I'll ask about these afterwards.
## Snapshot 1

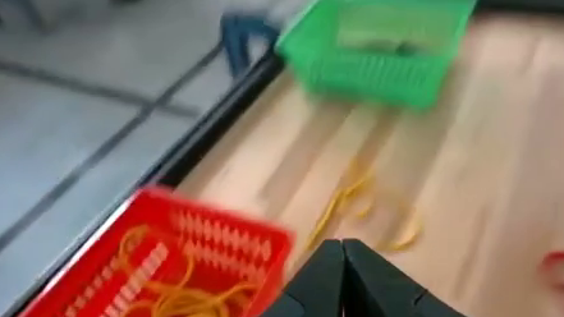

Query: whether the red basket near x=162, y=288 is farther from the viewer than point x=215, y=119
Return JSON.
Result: {"estimate": false}
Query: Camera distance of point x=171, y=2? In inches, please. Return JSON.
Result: {"estimate_in": 122.1}
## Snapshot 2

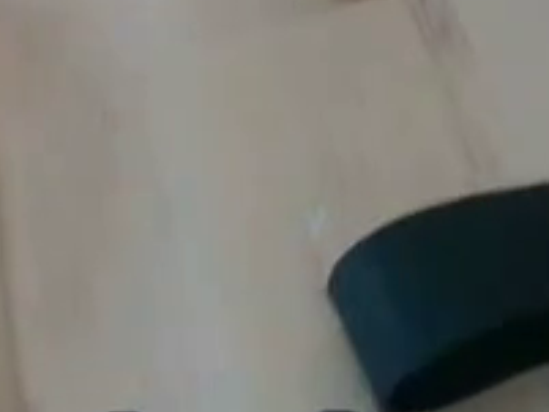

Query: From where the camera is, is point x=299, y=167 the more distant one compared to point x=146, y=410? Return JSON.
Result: {"estimate": true}
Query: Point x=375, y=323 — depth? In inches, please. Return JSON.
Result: {"estimate_in": 4.9}
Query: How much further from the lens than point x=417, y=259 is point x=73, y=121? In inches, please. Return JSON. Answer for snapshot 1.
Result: {"estimate_in": 75.2}
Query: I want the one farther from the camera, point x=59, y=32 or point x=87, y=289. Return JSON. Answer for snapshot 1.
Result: {"estimate": "point x=59, y=32"}
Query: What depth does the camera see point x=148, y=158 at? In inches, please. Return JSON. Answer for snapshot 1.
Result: {"estimate_in": 72.3}
